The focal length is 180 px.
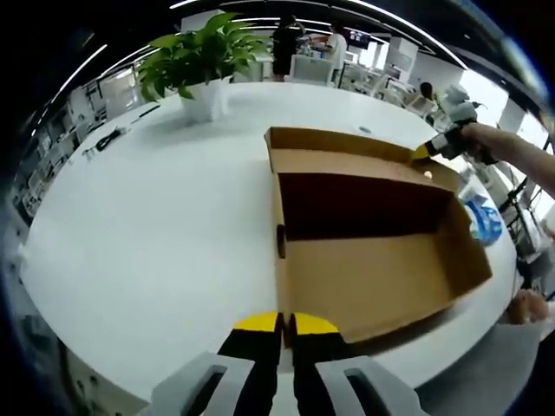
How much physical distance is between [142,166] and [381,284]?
1.682ft

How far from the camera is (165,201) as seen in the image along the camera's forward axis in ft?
0.853

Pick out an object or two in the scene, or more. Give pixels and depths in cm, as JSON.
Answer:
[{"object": "table", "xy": [156, 233], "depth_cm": 22.6}, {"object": "shoe box", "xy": [365, 259], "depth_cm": 21.3}]

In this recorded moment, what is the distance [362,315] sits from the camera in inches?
6.76

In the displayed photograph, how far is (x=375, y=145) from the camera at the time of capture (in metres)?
0.299

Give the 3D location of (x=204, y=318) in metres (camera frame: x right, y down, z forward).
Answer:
(-0.094, 0.102, 0.174)

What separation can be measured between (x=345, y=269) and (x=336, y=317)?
58mm

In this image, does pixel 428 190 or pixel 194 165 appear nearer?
pixel 428 190

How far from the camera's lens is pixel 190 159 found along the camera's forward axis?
32.4cm

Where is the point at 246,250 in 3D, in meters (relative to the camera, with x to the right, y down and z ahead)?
(-0.051, 0.029, 0.226)

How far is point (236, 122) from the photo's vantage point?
1.383ft

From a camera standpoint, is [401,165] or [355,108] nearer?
[401,165]

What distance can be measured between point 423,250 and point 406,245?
4.9 centimetres

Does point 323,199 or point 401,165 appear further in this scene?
point 401,165

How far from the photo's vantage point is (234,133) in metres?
0.387

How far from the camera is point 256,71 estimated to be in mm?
2062

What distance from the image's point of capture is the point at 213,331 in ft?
0.549

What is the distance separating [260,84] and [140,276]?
37.22 inches
